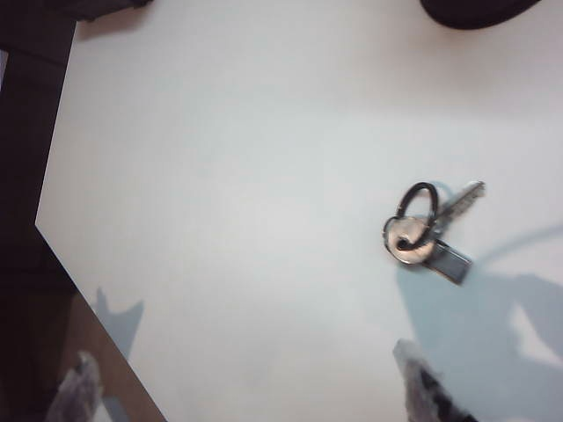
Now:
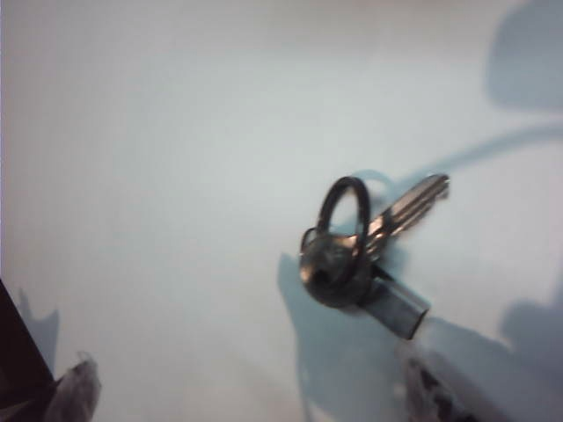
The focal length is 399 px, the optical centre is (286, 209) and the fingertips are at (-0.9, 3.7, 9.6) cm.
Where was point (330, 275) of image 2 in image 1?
[409, 239]
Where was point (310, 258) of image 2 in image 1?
[393, 233]
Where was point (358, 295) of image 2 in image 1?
[427, 255]
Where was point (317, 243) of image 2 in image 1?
[399, 222]
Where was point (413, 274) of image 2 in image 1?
[461, 243]
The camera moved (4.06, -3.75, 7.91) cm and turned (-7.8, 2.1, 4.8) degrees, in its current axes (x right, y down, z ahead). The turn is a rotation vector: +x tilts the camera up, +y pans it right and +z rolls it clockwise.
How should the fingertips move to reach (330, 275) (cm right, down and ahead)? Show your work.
In image 1: (409, 239)
Lens distortion: small
Without the rotation = (409, 239) rotated by (7.8, -2.1, -4.8) degrees = (393, 175)
Shift in y = 175 − 275 = -100 px
Pixels from centre = 175 − 209 = -34 px
Depth = (focal length × move down − pixels from centre × move ahead) ÷ shift = (399 × (-3.75) − (-34) × 7.91) ÷ (-100) = (-1496.25 − (-268.94)) ÷ (-100) = -1227.31 ÷ (-100) = 12.3 cm
Right of the camera = (x − centre x) × depth ÷ focal length = (330 − 286) × 12.3 ÷ 399 = 1.4 cm
Down from the camera = (y − centre y) × depth ÷ focal length = (275 − 209) × 12.3 ÷ 399 = 2.0 cm
Offset = (right, down, depth) − fingertips = (1.4, 2.0, 12.3) − (-0.9, 3.7, 9.6) = (2.3, -1.7, 2.7) cm
If I closed now, would that point be between the fingertips? no
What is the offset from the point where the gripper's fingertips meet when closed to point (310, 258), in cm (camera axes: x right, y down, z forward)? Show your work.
In image 1: (393, 233)
Lens distortion: small
Without the rotation = (393, 233) rotated by (7.8, -2.1, -4.8) degrees = (377, 170)
Shift in y = 170 − 258 = -88 px
Pixels from centre = 170 − 209 = -39 px
Depth = (focal length × move down − pixels from centre × move ahead) ÷ shift = (399 × (-3.75) − (-39) × 7.91) ÷ (-88) = (-1496.25 − (-308.49)) ÷ (-88) = -1187.76 ÷ (-88) = 13.5 cm
Right of the camera = (x − centre x) × depth ÷ focal length = (310 − 286) × 13.5 ÷ 399 = 0.8 cm
Down from the camera = (y − centre y) × depth ÷ focal length = (258 − 209) × 13.5 ÷ 399 = 1.7 cm
Offset = (right, down, depth) − fingertips = (0.8, 1.7, 13.5) − (-0.9, 3.7, 9.6) = (1.7, -2.0, 3.9) cm
If I closed now, would that point be between the fingertips? no
